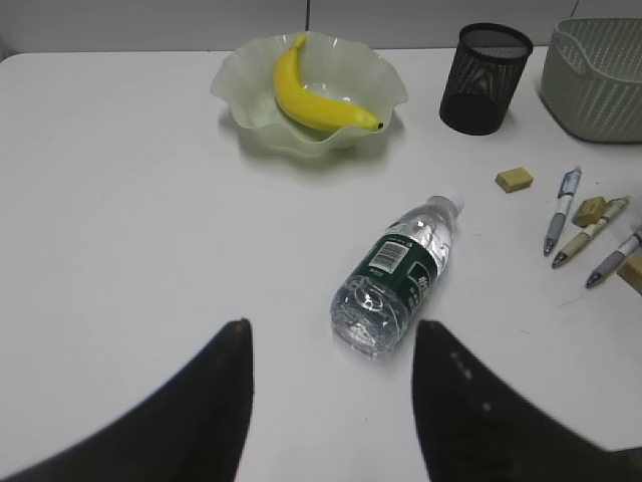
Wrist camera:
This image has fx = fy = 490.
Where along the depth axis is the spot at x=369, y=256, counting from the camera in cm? 39.2 centimeters
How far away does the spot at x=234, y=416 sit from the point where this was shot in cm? 10.0 centimeters
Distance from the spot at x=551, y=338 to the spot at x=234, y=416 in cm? 37.1 centimeters
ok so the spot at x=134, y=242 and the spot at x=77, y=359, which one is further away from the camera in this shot The spot at x=134, y=242
